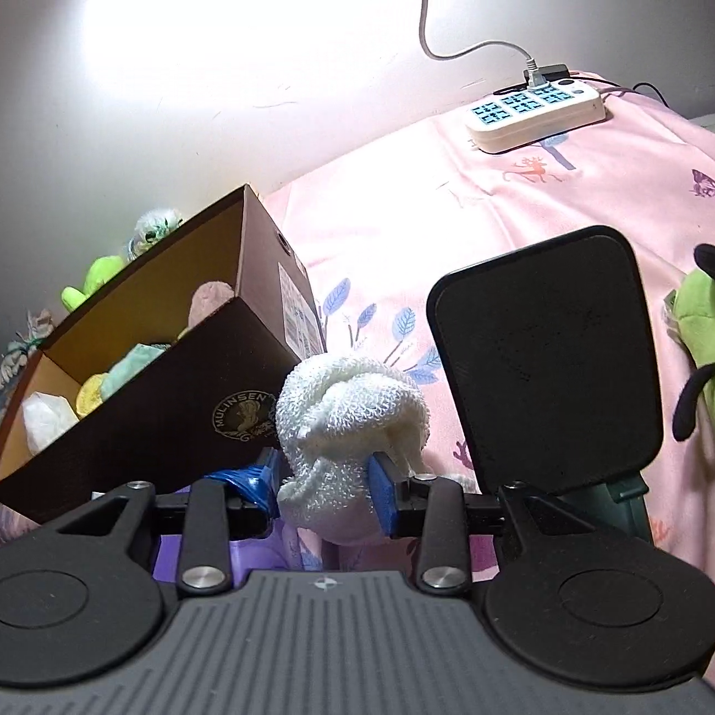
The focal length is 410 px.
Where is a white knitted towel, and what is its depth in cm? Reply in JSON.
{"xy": [341, 408], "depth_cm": 16.5}
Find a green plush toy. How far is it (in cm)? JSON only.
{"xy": [106, 267], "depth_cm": 65.6}
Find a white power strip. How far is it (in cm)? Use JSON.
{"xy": [512, 120], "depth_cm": 36.0}
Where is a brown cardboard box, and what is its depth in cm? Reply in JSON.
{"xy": [194, 413], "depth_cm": 23.1}
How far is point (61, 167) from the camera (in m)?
0.563
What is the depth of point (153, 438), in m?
0.236
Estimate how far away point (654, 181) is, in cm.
24.7
